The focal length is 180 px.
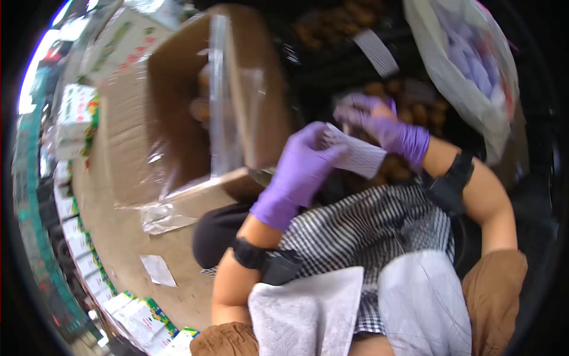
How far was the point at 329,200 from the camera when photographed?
1.174 ft

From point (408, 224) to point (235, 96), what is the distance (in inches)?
17.20

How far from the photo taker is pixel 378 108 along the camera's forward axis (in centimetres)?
24.1

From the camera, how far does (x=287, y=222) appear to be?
0.783 feet

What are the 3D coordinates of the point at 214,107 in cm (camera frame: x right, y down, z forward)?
(-13.9, -13.4, 31.1)

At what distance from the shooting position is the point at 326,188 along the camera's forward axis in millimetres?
349

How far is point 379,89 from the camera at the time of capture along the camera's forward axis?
0.419 meters

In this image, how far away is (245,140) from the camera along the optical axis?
315 millimetres

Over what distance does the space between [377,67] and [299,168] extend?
290mm

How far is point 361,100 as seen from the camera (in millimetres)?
258

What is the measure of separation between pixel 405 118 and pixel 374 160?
0.294 m

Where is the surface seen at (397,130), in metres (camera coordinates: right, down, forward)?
(0.164, -0.069, 0.226)

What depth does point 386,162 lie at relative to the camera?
46.1 cm

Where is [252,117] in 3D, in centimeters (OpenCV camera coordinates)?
(-6.2, -11.0, 31.8)

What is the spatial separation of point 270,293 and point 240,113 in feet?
0.965

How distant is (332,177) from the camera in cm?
34.1
